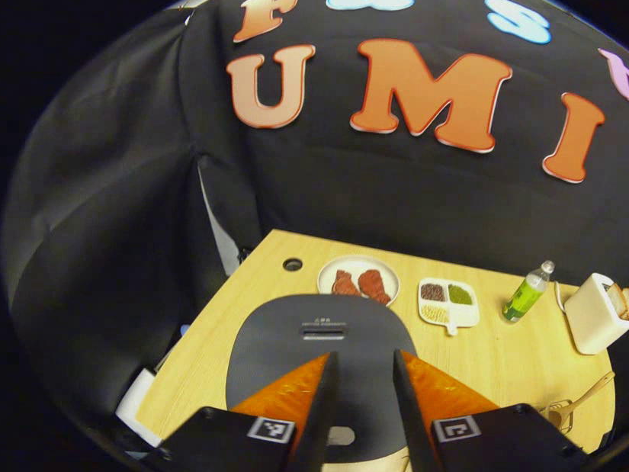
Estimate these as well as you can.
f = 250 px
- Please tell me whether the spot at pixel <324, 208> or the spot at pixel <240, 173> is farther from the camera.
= spot at pixel <240, 173>
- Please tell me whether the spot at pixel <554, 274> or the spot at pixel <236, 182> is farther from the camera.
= spot at pixel <236, 182>
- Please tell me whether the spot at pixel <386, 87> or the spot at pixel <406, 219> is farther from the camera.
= spot at pixel <406, 219>
